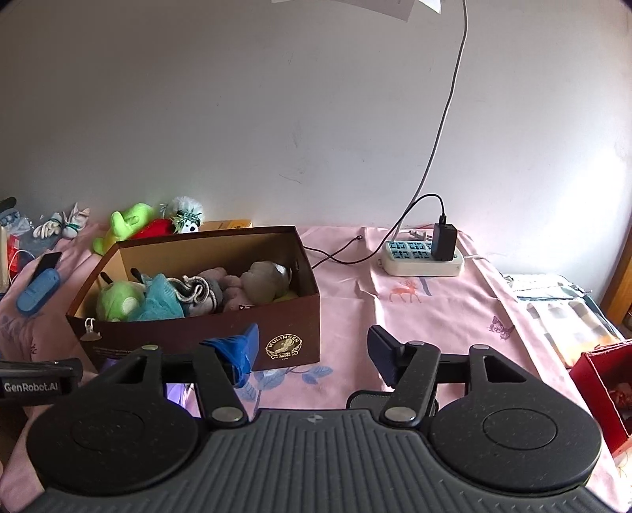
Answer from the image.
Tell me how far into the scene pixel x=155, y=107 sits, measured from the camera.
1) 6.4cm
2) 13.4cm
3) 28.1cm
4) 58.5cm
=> 4)
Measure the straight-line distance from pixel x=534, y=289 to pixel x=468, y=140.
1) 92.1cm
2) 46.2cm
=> 2)
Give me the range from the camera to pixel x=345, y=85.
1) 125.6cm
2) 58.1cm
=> 2)
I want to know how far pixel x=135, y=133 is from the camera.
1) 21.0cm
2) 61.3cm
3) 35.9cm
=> 2)
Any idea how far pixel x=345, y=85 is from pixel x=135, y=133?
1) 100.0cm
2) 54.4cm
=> 2)
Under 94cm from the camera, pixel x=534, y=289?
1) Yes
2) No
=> 1)
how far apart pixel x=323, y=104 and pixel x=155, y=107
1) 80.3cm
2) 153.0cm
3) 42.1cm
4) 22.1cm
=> 3)
